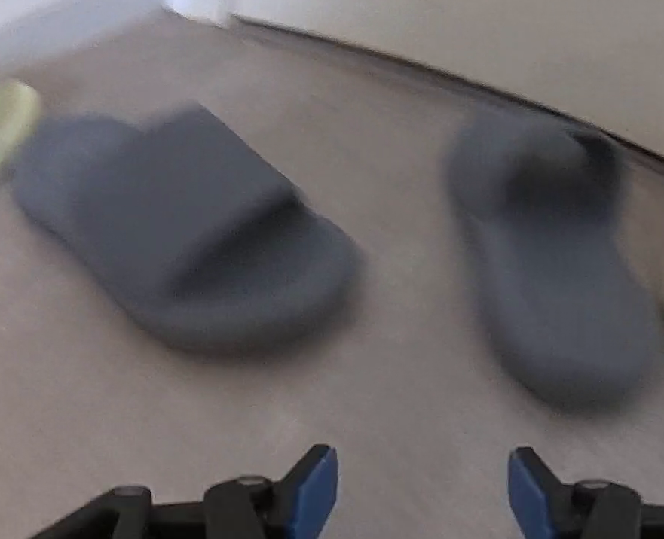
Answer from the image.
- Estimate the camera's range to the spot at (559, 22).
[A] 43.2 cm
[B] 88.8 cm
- A
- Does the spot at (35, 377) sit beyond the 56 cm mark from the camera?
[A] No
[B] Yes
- A
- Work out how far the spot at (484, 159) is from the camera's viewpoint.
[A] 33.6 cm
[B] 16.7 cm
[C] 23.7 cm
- A
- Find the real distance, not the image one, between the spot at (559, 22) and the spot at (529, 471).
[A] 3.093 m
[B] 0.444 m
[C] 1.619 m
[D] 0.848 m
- B
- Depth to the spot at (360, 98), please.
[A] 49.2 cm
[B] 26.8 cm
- A
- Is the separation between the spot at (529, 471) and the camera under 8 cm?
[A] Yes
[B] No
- B
